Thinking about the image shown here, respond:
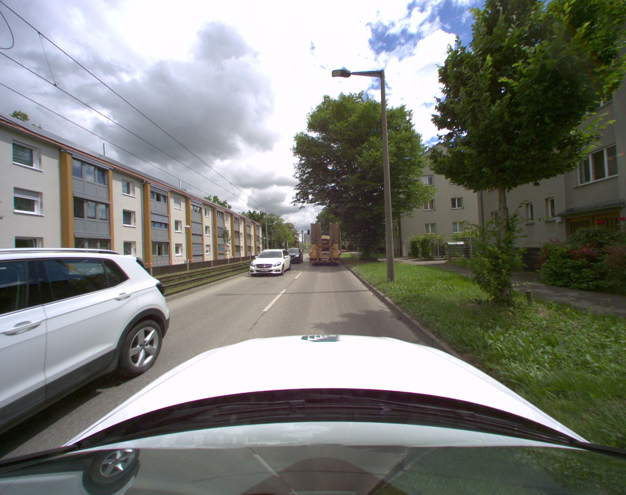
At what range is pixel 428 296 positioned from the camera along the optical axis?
5.41 m

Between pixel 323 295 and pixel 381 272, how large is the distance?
14.7 ft

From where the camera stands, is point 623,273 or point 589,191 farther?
point 589,191

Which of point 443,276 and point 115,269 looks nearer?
point 115,269

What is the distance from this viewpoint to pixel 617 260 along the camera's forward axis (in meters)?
5.68

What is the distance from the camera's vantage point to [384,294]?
668cm

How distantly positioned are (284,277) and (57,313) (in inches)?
409

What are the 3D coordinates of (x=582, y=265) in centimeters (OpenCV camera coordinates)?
(744, 52, 657)

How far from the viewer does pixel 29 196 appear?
13524 mm

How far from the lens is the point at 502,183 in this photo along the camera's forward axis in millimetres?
4180

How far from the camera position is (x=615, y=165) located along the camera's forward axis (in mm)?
7941

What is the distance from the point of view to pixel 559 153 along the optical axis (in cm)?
361

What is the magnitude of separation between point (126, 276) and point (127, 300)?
32 cm

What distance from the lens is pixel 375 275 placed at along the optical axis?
968cm

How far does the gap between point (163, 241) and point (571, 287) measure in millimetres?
28204

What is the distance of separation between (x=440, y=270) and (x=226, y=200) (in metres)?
63.4

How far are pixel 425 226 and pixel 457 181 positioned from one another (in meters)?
22.4

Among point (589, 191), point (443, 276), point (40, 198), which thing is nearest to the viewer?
point (443, 276)

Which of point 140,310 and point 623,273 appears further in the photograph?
point 623,273

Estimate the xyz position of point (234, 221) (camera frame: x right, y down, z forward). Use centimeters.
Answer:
(-1514, -437, 4285)

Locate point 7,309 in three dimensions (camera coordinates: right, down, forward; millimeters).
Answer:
(-2349, 470, 1773)

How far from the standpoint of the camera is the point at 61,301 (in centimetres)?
211

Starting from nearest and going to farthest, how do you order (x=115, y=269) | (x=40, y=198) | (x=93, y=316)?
(x=93, y=316)
(x=115, y=269)
(x=40, y=198)
